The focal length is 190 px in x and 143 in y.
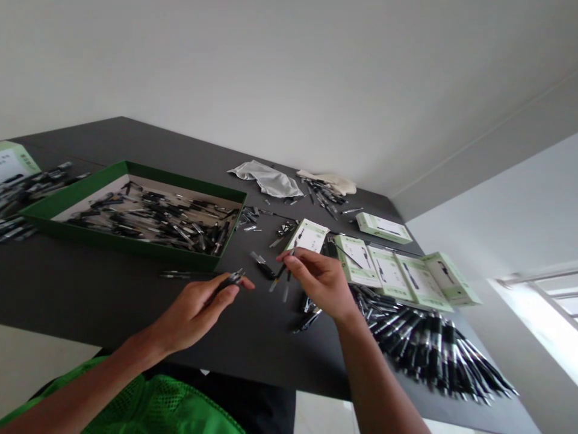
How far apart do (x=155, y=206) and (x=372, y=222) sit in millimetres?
595

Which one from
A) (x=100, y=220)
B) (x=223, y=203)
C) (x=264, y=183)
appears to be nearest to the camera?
(x=100, y=220)

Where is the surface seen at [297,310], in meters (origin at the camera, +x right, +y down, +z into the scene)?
(0.012, 0.214, 0.335)

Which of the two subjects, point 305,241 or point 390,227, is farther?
point 390,227

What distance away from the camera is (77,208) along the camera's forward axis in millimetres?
284

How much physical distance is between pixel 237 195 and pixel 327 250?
0.291 metres

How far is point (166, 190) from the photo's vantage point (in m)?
0.428

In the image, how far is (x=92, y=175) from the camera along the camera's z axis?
0.300m

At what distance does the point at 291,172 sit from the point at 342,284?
63.6 cm

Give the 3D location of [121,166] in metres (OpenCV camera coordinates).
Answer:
(-0.370, -0.150, 0.354)

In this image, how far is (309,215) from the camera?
58.1 centimetres

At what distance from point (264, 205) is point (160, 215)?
0.887 ft

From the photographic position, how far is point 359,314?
258mm

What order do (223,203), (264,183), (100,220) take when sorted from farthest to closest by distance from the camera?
(264,183)
(223,203)
(100,220)

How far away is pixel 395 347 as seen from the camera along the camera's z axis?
35.4cm

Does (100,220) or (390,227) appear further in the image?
(390,227)

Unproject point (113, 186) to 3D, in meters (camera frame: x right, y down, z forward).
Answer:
(-0.391, -0.090, 0.352)

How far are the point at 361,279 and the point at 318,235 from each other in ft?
0.495

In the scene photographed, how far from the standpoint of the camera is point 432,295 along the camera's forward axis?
1.548ft

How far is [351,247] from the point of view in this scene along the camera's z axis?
504mm

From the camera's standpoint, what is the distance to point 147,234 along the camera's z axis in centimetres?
31.7

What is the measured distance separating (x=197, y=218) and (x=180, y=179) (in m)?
0.124

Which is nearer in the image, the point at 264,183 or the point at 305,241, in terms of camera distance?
the point at 305,241
